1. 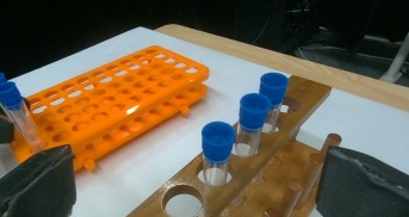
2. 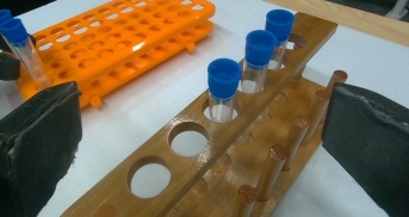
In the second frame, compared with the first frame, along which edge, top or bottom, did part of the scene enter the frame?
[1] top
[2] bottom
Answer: [2]
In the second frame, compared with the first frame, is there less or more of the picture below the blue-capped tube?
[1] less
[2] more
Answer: [2]
